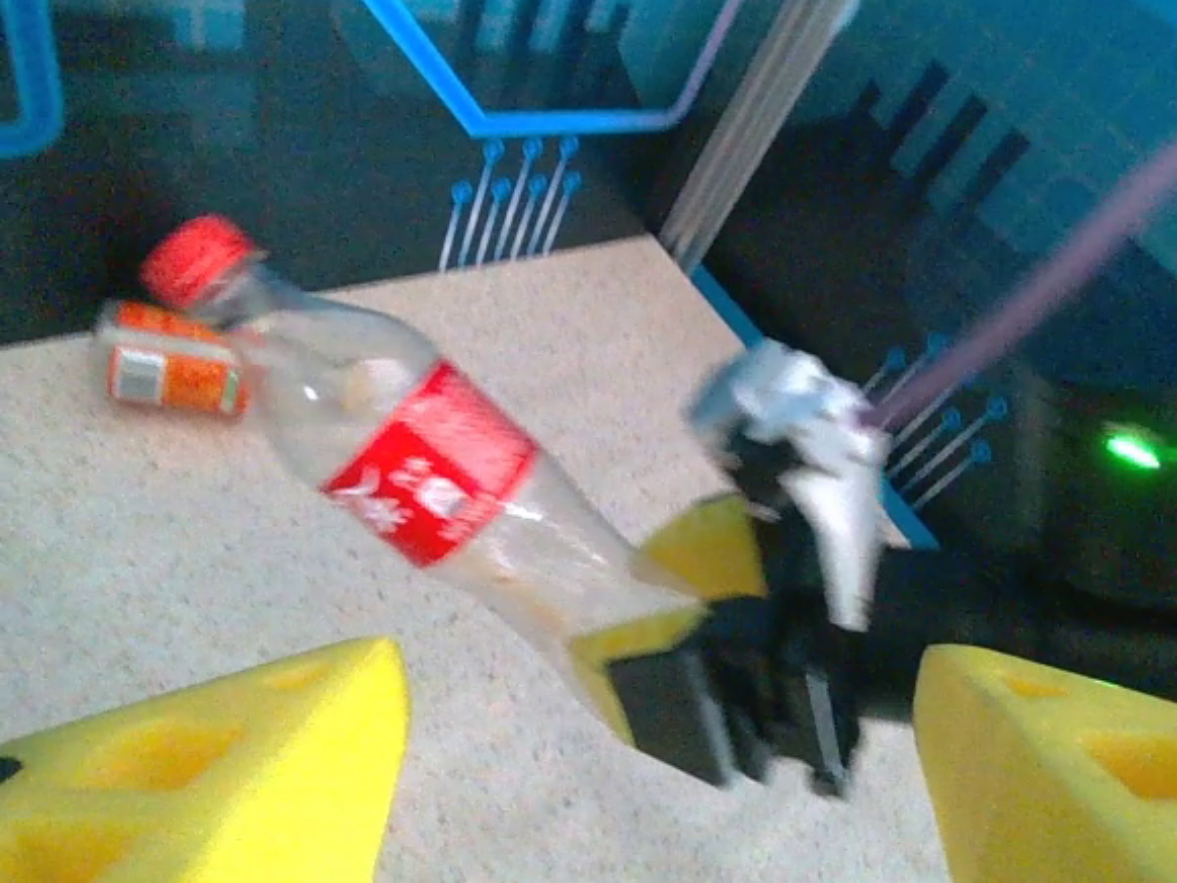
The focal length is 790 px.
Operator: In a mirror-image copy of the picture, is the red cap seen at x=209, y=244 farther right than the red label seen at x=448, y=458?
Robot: Yes.
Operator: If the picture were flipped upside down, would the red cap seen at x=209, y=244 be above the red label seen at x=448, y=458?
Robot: No.
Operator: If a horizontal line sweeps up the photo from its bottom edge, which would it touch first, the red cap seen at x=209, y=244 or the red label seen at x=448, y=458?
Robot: The red label.
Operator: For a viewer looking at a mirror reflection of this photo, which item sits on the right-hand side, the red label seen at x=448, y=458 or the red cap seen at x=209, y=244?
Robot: The red cap.
